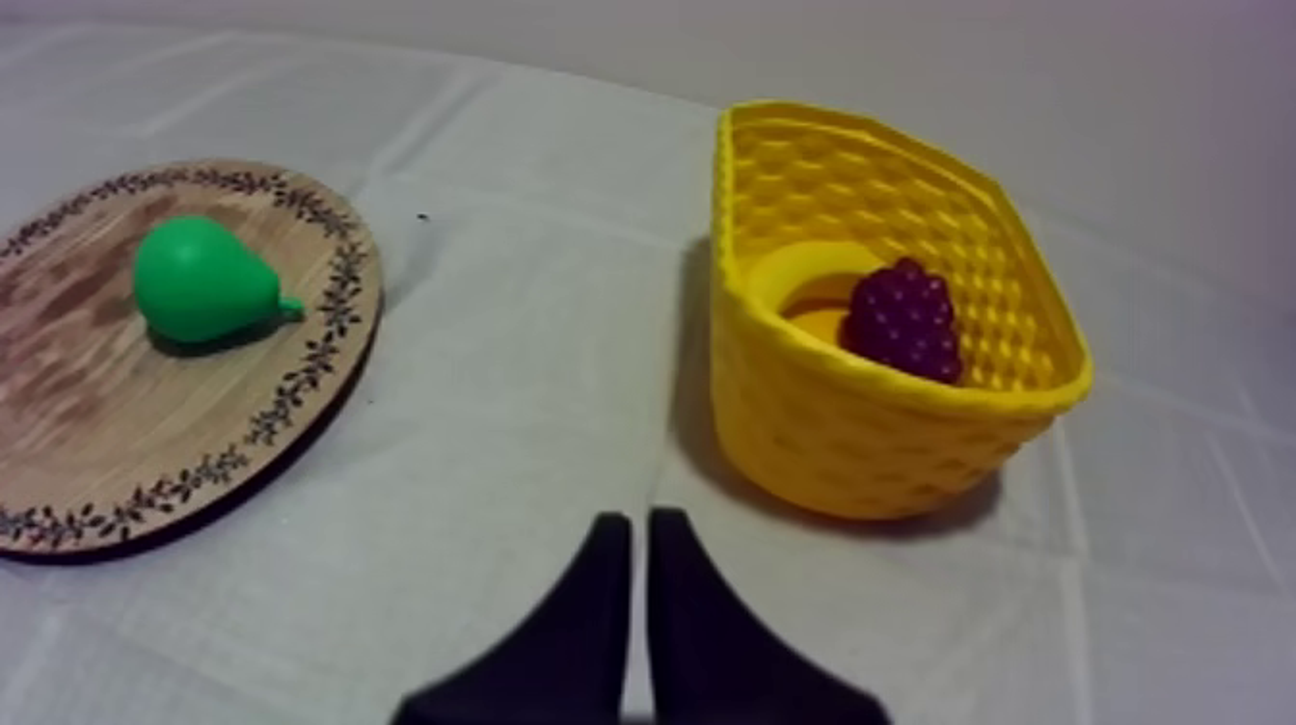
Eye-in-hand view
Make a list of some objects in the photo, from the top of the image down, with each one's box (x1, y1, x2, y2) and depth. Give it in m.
1. yellow basket: [712, 102, 1094, 519]; 0.280 m
2. round wooden board: [0, 160, 382, 555]; 0.274 m
3. green pear: [133, 216, 303, 343]; 0.300 m
4. purple grape bunch: [841, 258, 962, 386]; 0.382 m

